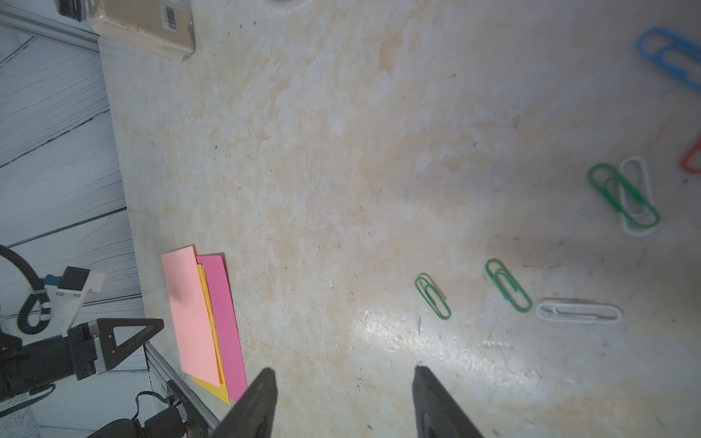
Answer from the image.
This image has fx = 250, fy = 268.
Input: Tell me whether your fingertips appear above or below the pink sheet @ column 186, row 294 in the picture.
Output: In the picture, the fingertips are below the pink sheet @ column 186, row 294.
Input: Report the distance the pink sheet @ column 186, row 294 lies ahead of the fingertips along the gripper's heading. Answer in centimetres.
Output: 26.6 centimetres more.
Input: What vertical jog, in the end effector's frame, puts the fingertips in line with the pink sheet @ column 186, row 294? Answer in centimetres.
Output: It's 18.7 centimetres down in the gripper's frame.
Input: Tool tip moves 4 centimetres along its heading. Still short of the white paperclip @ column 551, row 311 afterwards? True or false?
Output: False.
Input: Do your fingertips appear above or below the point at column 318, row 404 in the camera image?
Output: The fingertips appear above the point at column 318, row 404 in the camera image.
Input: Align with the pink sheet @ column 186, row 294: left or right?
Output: Left, I think.
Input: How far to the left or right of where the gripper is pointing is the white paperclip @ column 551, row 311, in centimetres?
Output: It's 9.5 centimetres right.
